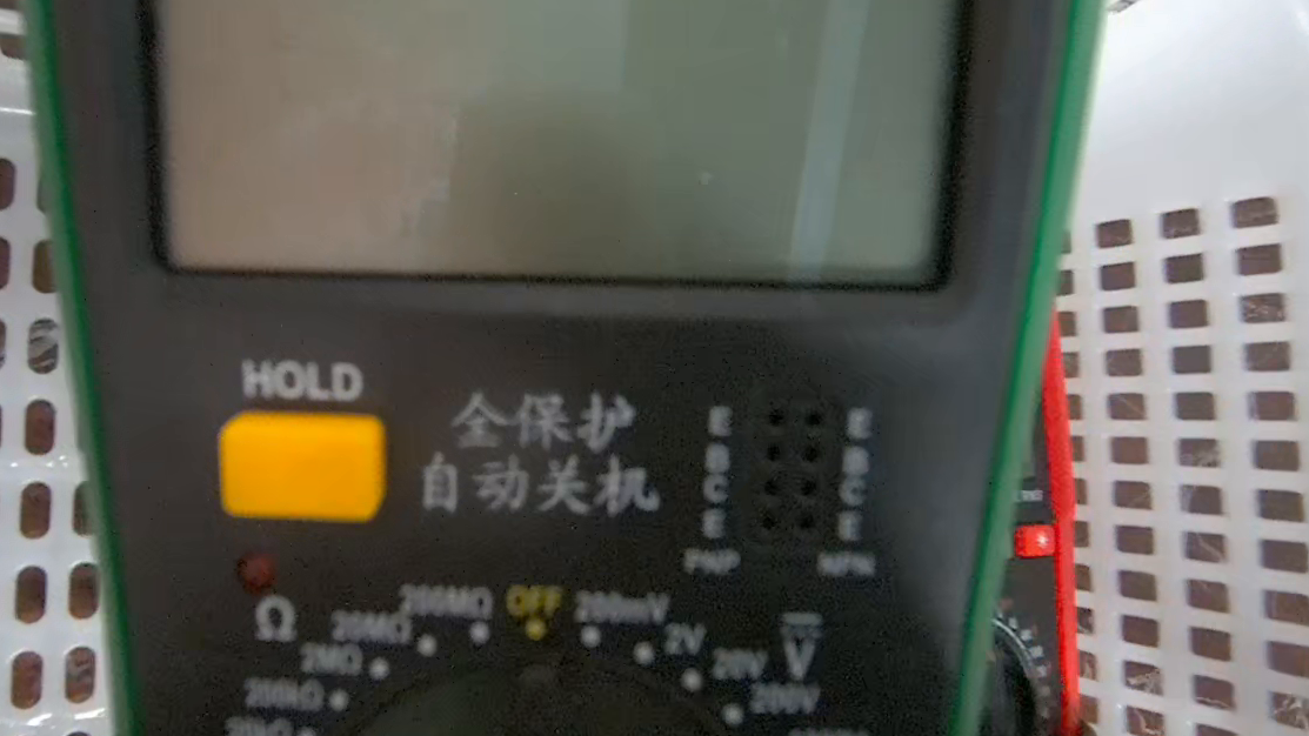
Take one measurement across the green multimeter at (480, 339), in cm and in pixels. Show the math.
True size ≈ 8.4 cm
Opposite edges: (75, 339), (1043, 339)
Apparent size = 1043 - 75 = 968 px
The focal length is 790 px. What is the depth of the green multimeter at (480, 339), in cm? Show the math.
Distance from the camera = focal length × true size / apparent size = 790 × 8.4 / 968 = 6.9 cm
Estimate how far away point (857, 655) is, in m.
0.072
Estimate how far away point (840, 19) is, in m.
0.065
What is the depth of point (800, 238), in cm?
6.8
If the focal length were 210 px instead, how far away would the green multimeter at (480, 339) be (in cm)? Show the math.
Distance from the camera = focal length × true size / apparent size = 210 × 8.4 / 968 = 1.8 cm
